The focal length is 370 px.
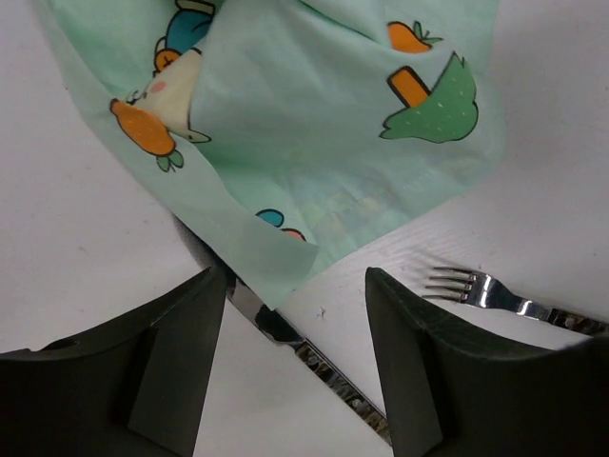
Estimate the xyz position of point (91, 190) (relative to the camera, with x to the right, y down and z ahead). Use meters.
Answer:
(-0.125, -0.025, 0.214)

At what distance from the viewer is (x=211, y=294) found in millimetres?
134

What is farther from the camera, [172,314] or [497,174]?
[497,174]

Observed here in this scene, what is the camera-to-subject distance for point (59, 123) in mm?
204

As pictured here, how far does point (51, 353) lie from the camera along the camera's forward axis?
0.066m

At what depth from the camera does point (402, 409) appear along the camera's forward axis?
0.097 metres

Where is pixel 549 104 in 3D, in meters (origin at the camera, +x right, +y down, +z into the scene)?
(0.144, -0.077, 0.219)

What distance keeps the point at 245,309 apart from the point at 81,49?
17.2 cm

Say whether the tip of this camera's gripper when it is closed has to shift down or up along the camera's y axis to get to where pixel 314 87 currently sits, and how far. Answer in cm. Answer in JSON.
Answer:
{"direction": "up", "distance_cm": 7.0}

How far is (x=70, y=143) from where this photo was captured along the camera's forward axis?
20.7cm

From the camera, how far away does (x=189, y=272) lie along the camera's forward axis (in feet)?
0.755

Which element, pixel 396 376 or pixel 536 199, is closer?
pixel 396 376

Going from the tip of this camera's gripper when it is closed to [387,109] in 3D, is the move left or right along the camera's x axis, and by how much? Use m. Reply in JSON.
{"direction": "right", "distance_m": 0.037}

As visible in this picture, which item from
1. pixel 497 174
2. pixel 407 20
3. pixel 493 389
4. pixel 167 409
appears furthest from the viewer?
pixel 497 174

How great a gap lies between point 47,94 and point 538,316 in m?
0.327

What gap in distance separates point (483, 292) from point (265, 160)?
0.165 metres

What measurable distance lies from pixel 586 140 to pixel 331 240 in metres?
0.168

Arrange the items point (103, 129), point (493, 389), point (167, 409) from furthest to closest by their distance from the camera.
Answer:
point (103, 129) > point (167, 409) > point (493, 389)

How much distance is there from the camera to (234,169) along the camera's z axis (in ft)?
0.683

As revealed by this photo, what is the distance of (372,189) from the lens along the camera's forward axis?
22.5cm

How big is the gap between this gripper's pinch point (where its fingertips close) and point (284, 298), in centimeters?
9.3

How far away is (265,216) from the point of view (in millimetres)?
224

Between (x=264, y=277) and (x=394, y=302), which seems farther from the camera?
(x=264, y=277)

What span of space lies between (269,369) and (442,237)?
143mm

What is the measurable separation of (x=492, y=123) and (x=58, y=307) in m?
0.287

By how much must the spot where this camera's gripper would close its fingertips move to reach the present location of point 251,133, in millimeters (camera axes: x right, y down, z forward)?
(-19, -60, 14)

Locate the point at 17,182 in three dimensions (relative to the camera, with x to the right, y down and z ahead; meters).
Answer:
(-0.165, -0.029, 0.210)
